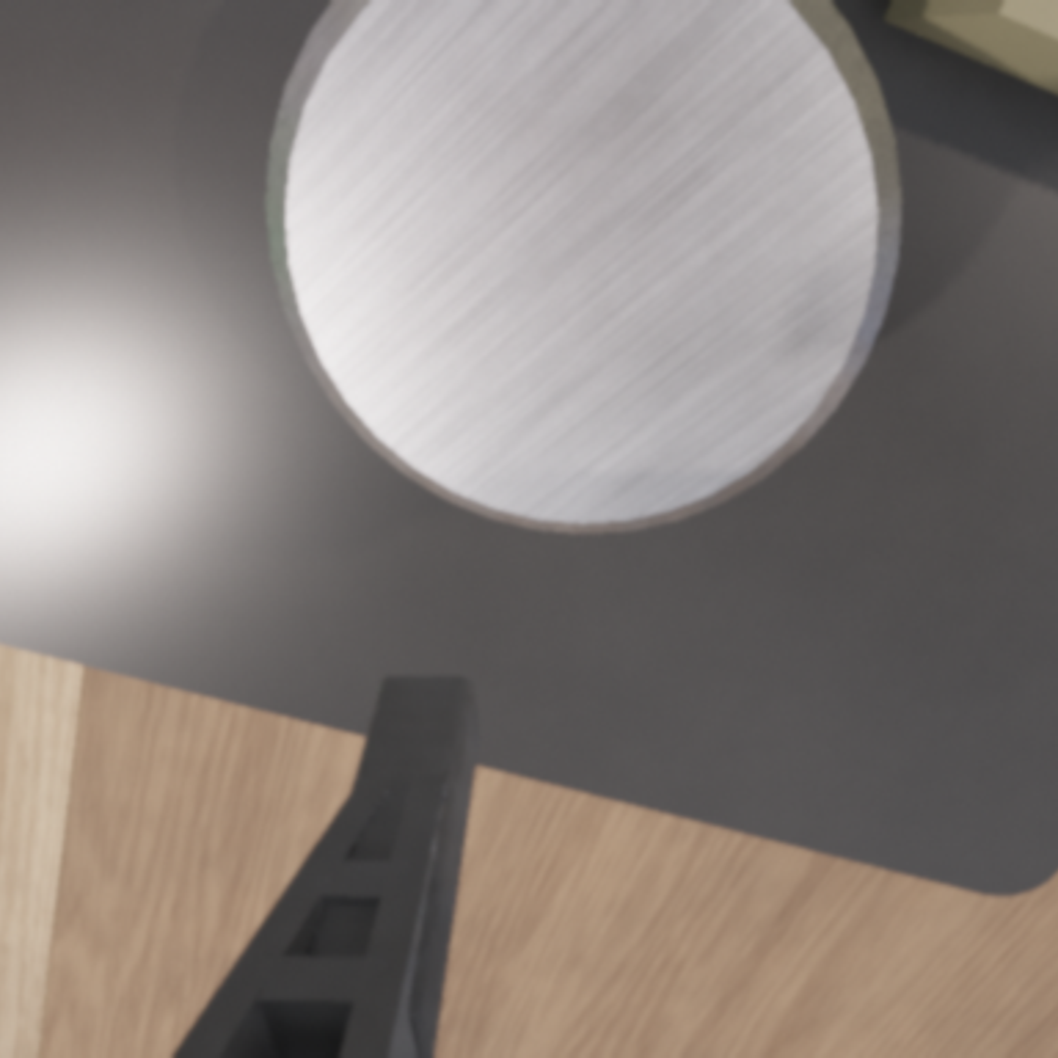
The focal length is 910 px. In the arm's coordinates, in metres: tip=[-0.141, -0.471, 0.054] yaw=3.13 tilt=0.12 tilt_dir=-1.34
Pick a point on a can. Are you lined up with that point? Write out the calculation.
Can: pixel (585, 243)
Going straight down, the gripper lands at: (758, 404)
Offset right in the image: about -0.029 m
Offset up in the image: about 0.035 m
Image right, in the arm's axes = (cos(yaw), sin(yaw)) = (cos(3.13), sin(3.13)) = (-1.000, 0.012)
Image up, in the arm's axes = (-sin(yaw), cos(yaw)) = (-0.012, -1.000)
Move = offset right * image right + offset up * image up = -0.029 * (-1.000, 0.012) + 0.035 * (-0.012, -1.000) = (0.029, -0.035) m
Goal = tip + move = (-0.141, -0.471) + (0.029, -0.035) = (-0.112, -0.506) m
Length of the move = sqrt(0.029^2 + (-0.035)^2) = 0.045 m
Lined up (within 0.02 m)? 0.045 >= 0.02, so no
